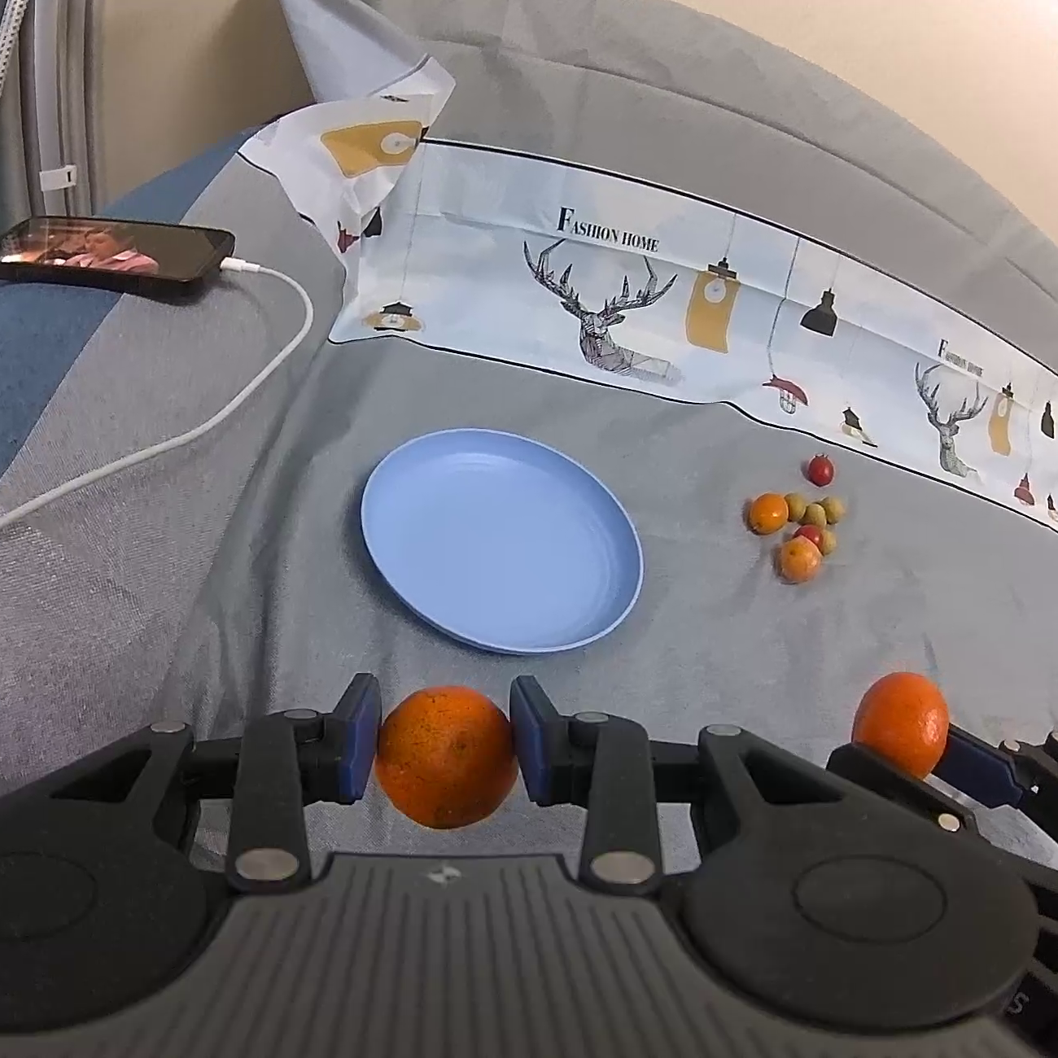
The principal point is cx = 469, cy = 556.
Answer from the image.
Query: Write the position of the phone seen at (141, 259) relative to the camera as x, y, z, in cm, using the axes x right, y down, z forward.
Result: (-17.3, -15.9, 28.0)
